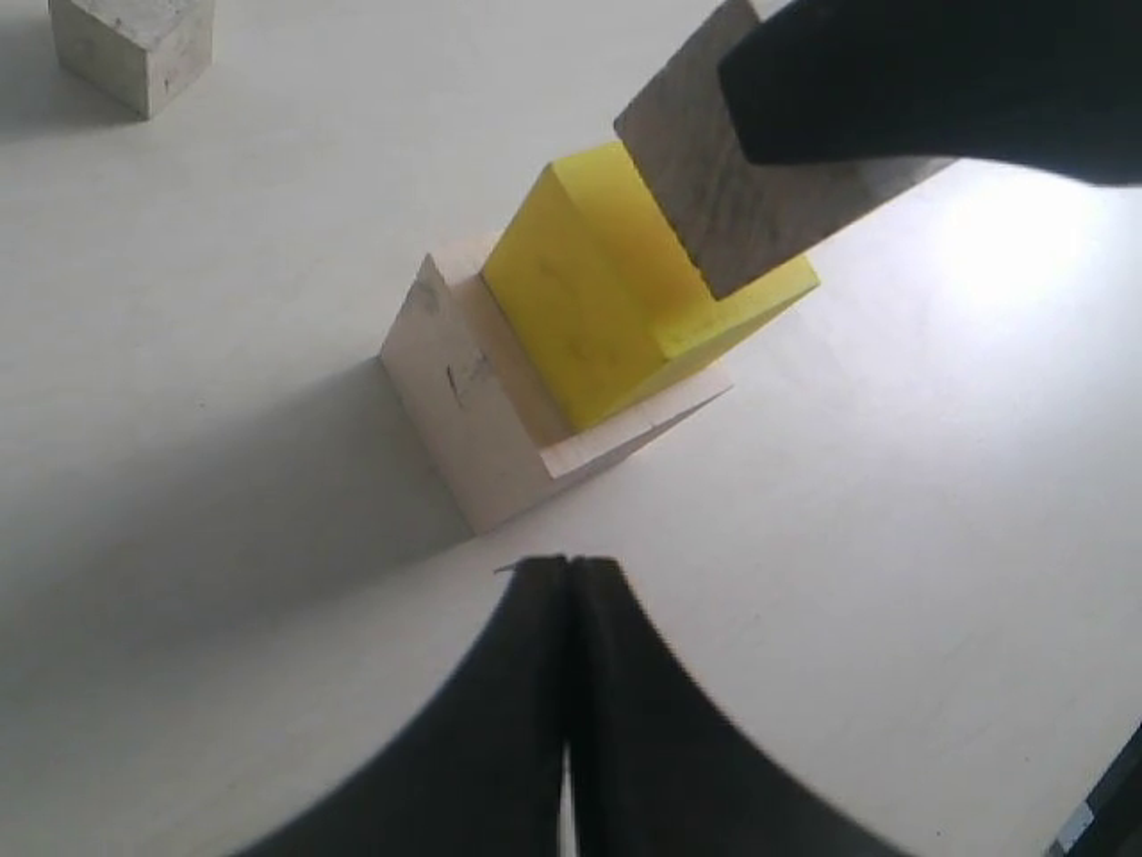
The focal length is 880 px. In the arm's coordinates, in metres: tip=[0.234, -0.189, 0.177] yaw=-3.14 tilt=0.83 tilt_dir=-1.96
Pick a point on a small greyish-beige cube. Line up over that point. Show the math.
Small greyish-beige cube: at (140, 49)
Going straight down, the gripper lands at: (342, 697)
Error right in the image ~ -0.094 m
Error up in the image ~ 0.208 m
Image right, in the arm's axes = (cos(yaw), sin(yaw)) = (cos(-3.14), sin(-3.14)) = (-1.000, -0.002)
Image up, in the arm's axes = (-sin(yaw), cos(yaw)) = (0.002, -1.000)
Move = error right * image right + error up * image up = -0.094 * (-1.000, -0.002) + 0.208 * (0.002, -1.000) = (0.094, -0.208) m
Target = tip + move = (0.234, -0.189) + (0.094, -0.208) = (0.328, -0.397) m
Length of the move = sqrt(0.094**2 + (-0.208)**2) = 0.228 m
Lined up to begin with (within 0.02 m)? 0.228 >= 0.02, so no
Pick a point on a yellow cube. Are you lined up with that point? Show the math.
Yellow cube: at (604, 299)
Going straight down, the gripper lands at: (342, 697)
Error right in the image ~ 0.037 m
Error up in the image ~ 0.092 m
Image right, in the arm's axes = (cos(yaw), sin(yaw)) = (cos(-3.14), sin(-3.14)) = (-1.000, -0.002)
Image up, in the arm's axes = (-sin(yaw), cos(yaw)) = (0.002, -1.000)
Move = error right * image right + error up * image up = 0.037 * (-1.000, -0.002) + 0.092 * (0.002, -1.000) = (-0.037, -0.092) m
Target = tip + move = (0.234, -0.189) + (-0.037, -0.092) = (0.197, -0.281) m
Length of the move = sqrt((-0.037)**2 + (-0.092)**2) = 0.099 m
Lined up (within 0.02 m)? 0.099 >= 0.02, so no
